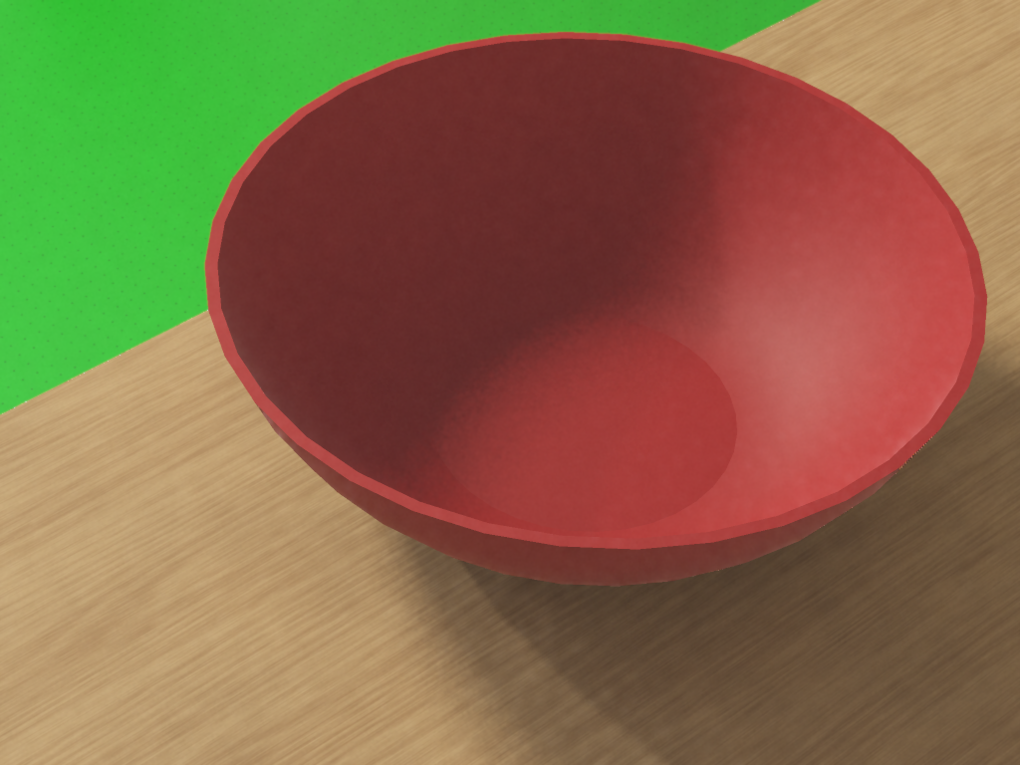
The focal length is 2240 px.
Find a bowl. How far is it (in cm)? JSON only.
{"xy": [595, 303], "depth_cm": 59.6}
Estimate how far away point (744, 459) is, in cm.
55.6
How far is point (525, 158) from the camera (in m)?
0.600
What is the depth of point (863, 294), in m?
0.567
